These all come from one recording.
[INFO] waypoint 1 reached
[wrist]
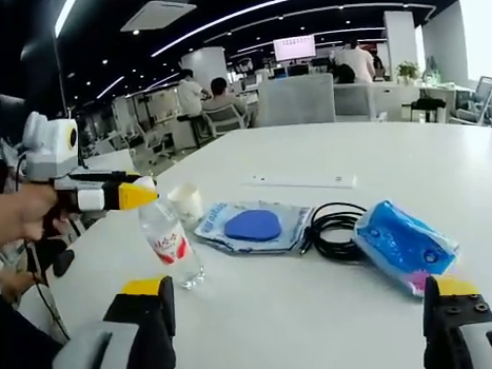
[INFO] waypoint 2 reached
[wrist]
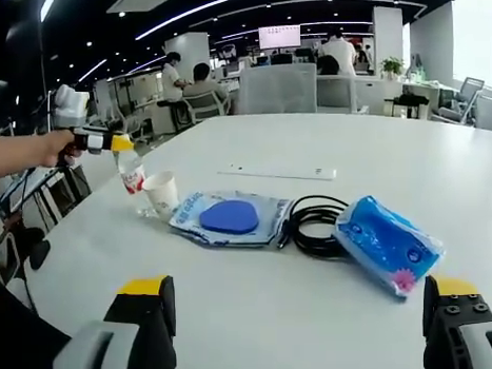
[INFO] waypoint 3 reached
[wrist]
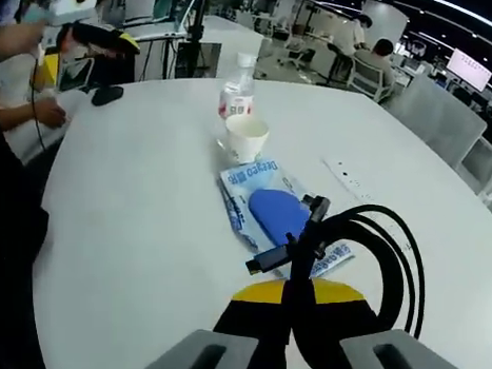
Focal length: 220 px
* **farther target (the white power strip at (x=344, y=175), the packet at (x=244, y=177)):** the white power strip
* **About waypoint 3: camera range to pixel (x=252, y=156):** 365 millimetres
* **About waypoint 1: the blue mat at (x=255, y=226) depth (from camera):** 413 millimetres
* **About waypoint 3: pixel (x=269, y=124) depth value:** 537 millimetres
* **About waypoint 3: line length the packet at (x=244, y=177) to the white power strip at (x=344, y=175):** 224 millimetres
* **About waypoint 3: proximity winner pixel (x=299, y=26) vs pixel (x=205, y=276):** pixel (x=205, y=276)
